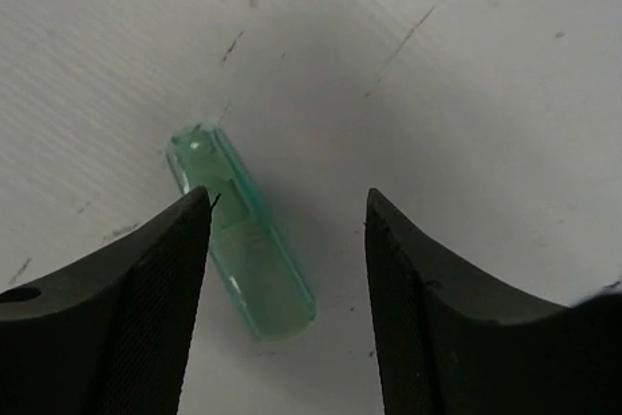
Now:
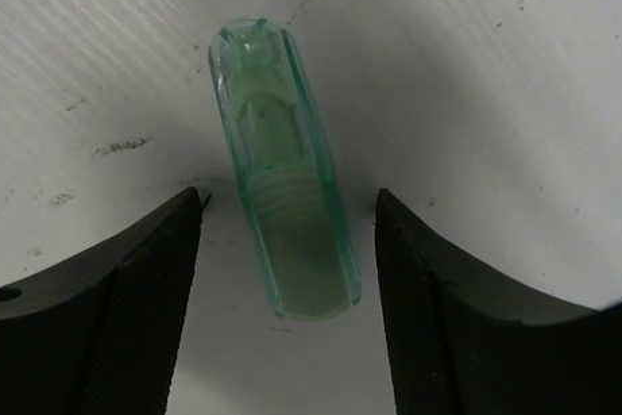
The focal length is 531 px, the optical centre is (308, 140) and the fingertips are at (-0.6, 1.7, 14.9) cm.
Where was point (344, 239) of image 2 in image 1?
[293, 271]
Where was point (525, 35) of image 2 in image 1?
[386, 98]
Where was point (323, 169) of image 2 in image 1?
[265, 221]
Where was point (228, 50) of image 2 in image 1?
[179, 150]
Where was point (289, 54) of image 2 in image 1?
[220, 145]
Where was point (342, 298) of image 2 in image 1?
[301, 317]
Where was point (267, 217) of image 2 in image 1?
[232, 265]
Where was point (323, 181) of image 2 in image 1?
[267, 231]
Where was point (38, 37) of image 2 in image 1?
[50, 165]
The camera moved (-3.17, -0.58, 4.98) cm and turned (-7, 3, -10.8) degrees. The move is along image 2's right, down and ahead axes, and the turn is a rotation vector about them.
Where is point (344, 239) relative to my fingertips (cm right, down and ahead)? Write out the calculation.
Same point in image 1: (293, 271)
Lens distortion: small
Without the rotation = (293, 271) rotated by (7, -3, 10.8) degrees = (248, 197)
Shift in x = 248 - 344 = -96 px
Pixels from centre = 248 - 308 = -60 px
Depth = (focal length × move right - pixels from centre × move ahead) / shift = (531 × (-3.17) - (-60) × 4.98) / (-96) = (-1683.27 - (-298.8)) / (-96) = -1384.47 / (-96) = 14.4 cm
Right of the camera = (x - centre x) × depth / focal length = (344 - 308) × 14.4 / 531 = 1.0 cm
Down from the camera = (y - centre y) × depth / focal length = (239 - 140) × 14.4 / 531 = 2.7 cm
Offset = (right, down, depth) - fingertips = (1.0, 2.7, 14.4) - (-0.6, 1.7, 14.9) = (1.6, 1.0, -0.5) cm
Between the fingers? yes
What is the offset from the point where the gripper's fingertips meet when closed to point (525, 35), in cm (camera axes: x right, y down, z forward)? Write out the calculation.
Same point in image 1: (386, 98)
Lens distortion: small
Without the rotation = (386, 98) rotated by (7, -3, 10.8) degrees = (372, 46)
Shift in x = 372 - 525 = -153 px
Pixels from centre = 372 - 308 = 64 px
Depth = (focal length × move right - pixels from centre × move ahead) / shift = (531 × (-3.17) - 64 × 4.98) / (-153) = (-1683.27 - 318.72) / (-153) = -2001.99 / (-153) = 13.1 cm
Right of the camera = (x - centre x) × depth / focal length = (525 - 308) × 13.1 / 531 = 5.4 cm
Down from the camera = (y - centre y) × depth / focal length = (35 - 140) × 13.1 / 531 = -2.6 cm
Offset = (right, down, depth) - fingertips = (5.4, -2.6, 13.1) - (-0.6, 1.7, 14.9) = (6.0, -4.3, -1.8) cm
Between the fingers? no
